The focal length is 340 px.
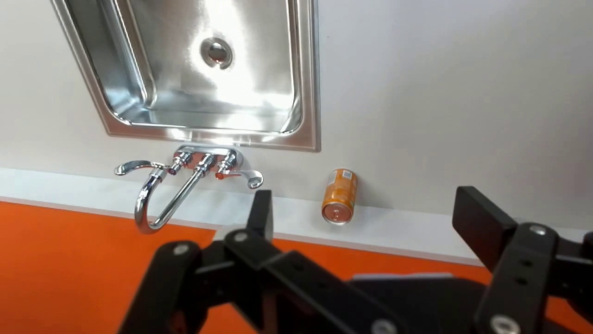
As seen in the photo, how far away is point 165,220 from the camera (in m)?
0.576

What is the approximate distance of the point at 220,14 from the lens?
0.642 meters

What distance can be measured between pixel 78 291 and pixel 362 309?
2.324ft

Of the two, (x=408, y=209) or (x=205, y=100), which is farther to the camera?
(x=205, y=100)

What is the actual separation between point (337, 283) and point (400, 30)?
50.0cm

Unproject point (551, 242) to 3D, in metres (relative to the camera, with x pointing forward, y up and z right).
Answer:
(0.108, -0.024, 0.080)

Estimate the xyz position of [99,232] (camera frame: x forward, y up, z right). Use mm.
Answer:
(727, -138, -426)

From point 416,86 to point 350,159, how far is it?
18.2 cm

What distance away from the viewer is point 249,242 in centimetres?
11.3

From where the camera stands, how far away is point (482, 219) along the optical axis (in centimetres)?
13.4

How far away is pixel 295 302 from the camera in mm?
84

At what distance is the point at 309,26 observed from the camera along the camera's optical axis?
1.740ft

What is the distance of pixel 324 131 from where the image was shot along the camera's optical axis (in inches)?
25.00

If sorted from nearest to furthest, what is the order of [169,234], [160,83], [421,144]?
[421,144]
[169,234]
[160,83]

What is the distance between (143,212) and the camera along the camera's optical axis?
0.523m

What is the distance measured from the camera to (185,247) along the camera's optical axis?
0.109 m

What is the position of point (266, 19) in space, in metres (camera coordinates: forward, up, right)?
(0.615, 0.268, -0.059)

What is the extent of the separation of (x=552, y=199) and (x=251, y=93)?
605 mm

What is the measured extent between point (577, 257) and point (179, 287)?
0.405ft

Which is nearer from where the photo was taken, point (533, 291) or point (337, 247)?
point (533, 291)

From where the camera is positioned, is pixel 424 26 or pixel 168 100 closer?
pixel 424 26

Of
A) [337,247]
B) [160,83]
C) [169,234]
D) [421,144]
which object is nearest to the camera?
[421,144]

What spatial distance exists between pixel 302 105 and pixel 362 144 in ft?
0.432
